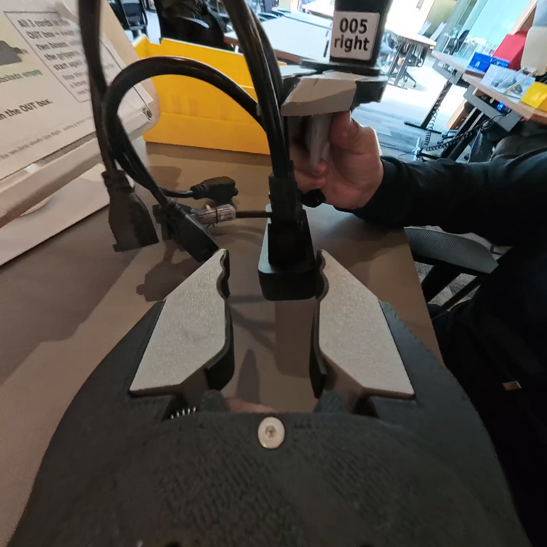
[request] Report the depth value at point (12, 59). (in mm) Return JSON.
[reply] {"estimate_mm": 170}
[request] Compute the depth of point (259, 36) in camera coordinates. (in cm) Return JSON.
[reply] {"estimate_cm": 9.0}
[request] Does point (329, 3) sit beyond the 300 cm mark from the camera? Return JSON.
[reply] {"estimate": true}
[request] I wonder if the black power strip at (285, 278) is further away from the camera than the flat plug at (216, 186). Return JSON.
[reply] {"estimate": false}
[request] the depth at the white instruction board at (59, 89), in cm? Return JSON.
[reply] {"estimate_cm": 19.4}
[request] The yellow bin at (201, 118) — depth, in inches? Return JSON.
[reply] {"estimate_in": 14.6}
